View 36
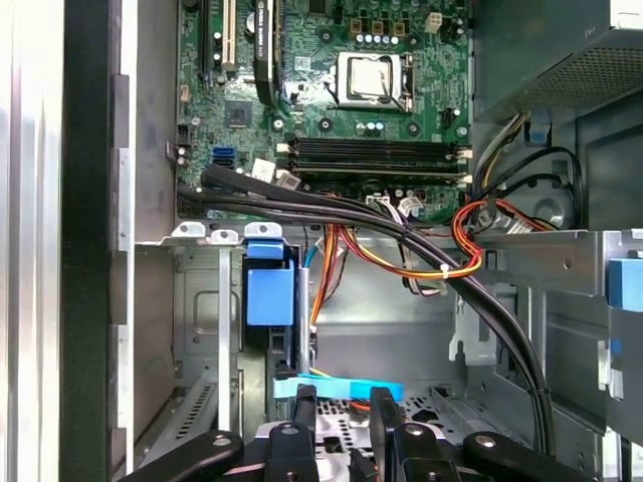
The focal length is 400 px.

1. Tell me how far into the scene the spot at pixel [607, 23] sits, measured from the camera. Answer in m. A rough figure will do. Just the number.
0.21
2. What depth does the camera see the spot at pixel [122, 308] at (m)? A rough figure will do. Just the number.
0.17
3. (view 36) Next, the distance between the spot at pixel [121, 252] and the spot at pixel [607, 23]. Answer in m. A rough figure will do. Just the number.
0.27
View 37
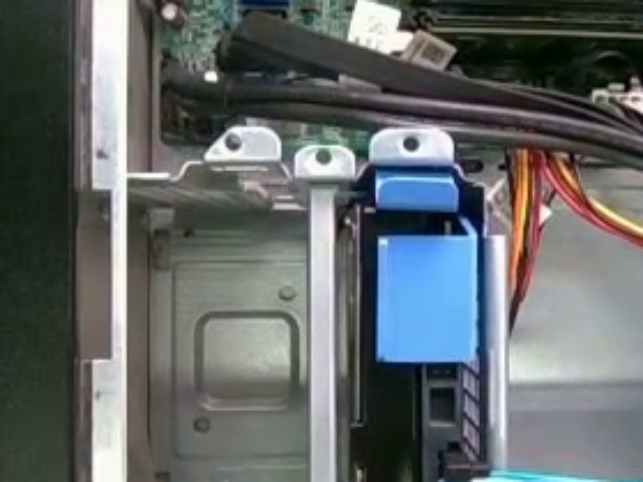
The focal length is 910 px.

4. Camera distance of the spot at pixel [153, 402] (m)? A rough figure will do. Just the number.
0.34
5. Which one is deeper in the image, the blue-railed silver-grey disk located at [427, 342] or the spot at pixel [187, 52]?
spot at pixel [187, 52]
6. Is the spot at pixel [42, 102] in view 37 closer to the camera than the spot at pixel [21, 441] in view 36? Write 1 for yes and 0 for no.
1
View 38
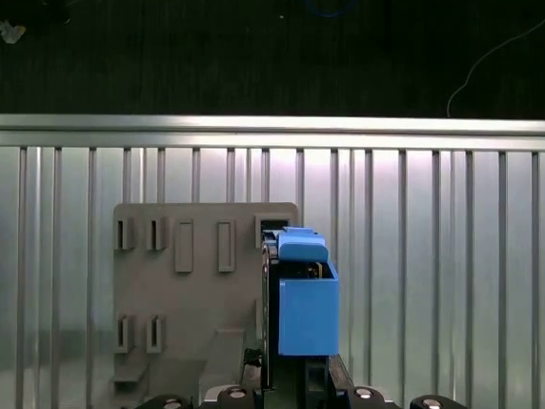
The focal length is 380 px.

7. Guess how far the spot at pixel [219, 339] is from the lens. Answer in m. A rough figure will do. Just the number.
0.39
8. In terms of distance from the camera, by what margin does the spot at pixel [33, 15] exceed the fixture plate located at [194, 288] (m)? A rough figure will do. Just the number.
0.79
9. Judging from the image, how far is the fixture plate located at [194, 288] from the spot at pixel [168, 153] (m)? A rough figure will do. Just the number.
0.16
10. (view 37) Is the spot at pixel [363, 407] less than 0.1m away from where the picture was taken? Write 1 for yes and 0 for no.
0
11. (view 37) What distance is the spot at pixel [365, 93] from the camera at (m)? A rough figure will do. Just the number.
0.26
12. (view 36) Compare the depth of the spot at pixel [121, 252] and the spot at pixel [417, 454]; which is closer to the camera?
spot at pixel [417, 454]
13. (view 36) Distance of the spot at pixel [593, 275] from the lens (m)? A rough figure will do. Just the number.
0.20
